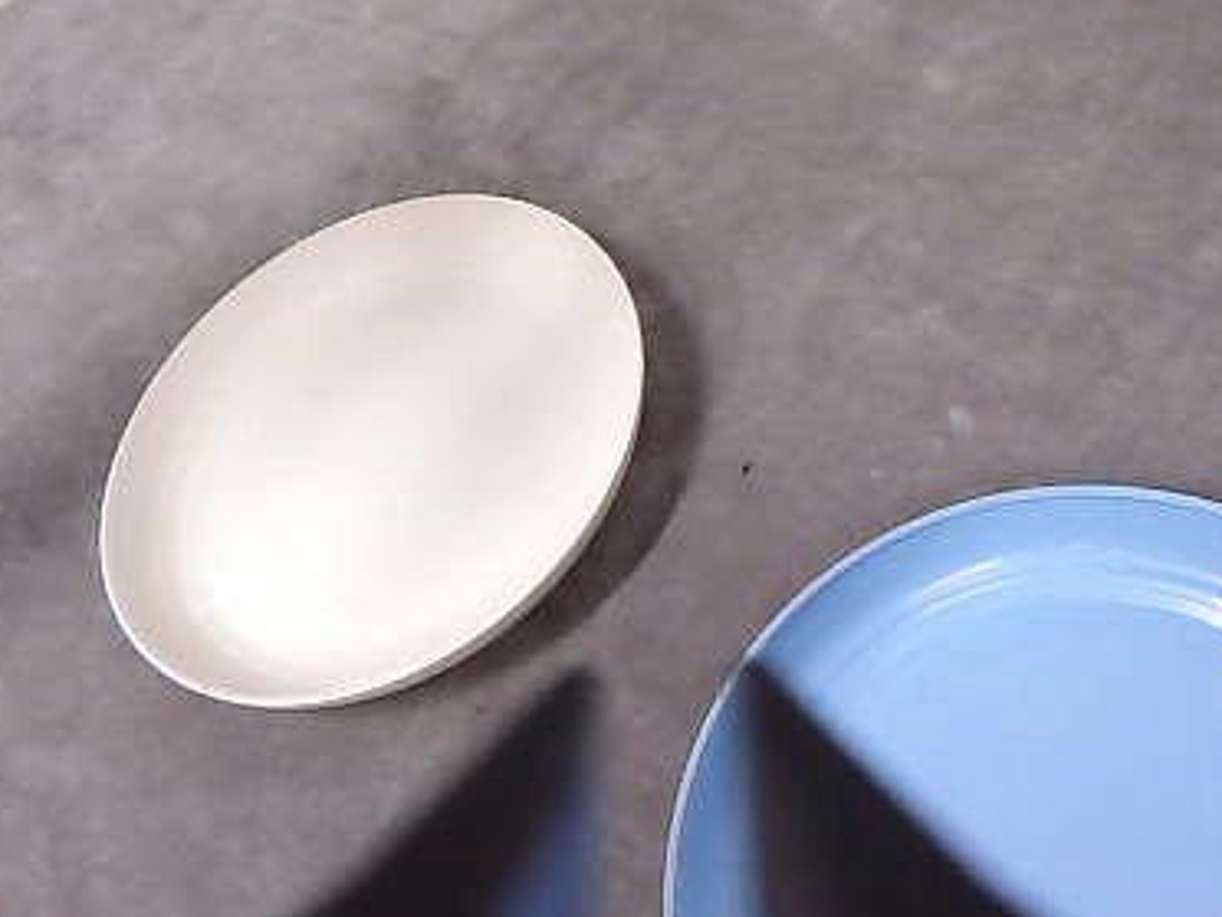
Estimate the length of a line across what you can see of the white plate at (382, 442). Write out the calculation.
True size ≈ 19.6 cm
Opposite edges: (159, 668), (589, 238)
Size in pixels = √((589 − 159)² + (668 − 238)²) = 608 px
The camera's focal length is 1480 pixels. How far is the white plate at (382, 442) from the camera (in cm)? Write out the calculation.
Distance from the camera = focal length × true size / size in pixels = 1480 × 19.6 / 608 = 47.7 cm
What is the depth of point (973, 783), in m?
0.377
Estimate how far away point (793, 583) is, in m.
0.433
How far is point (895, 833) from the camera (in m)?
0.092
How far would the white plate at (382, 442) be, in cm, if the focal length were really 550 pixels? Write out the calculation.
Distance from the camera = focal length × true size / size in pixels = 550 × 19.6 / 608 = 17.7 cm
